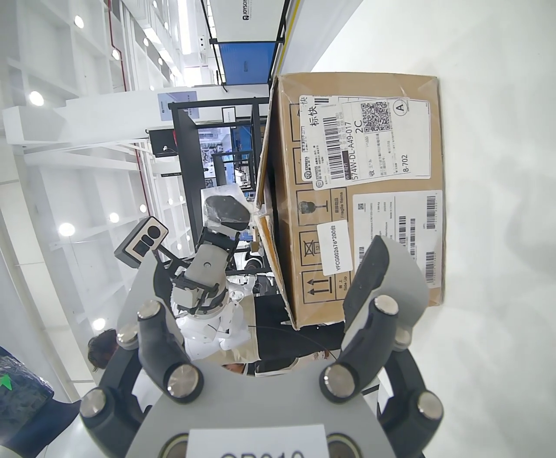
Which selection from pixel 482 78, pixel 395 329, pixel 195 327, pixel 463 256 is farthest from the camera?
pixel 195 327

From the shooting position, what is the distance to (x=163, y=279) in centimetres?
9.9

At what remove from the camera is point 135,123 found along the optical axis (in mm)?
3282

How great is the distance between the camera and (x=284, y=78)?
18.2 centimetres

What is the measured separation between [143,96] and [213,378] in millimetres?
4271

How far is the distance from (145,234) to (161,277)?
0.213 meters

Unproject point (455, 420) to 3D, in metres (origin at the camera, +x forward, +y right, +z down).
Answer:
(0.197, 0.198, 0.205)

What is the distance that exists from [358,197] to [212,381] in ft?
0.609

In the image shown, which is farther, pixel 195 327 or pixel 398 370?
pixel 195 327

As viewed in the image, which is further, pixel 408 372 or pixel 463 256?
pixel 463 256

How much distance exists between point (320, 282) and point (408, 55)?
275mm

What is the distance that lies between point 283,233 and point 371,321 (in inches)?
6.08

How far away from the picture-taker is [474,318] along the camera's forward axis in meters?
0.178

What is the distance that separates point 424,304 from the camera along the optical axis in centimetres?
7.6

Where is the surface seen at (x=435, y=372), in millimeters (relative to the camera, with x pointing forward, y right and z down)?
(227, 193, 169)

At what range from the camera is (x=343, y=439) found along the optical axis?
1.81 inches

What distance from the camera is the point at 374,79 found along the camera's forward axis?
0.617ft

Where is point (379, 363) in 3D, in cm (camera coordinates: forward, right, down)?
(6.2, 3.4, 4.2)

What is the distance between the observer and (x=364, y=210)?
199mm

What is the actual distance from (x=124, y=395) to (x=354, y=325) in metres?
0.081

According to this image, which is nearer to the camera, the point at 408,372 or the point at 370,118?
the point at 408,372

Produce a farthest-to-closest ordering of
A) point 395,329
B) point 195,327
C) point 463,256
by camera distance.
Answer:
1. point 195,327
2. point 463,256
3. point 395,329

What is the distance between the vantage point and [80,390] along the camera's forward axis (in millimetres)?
3048
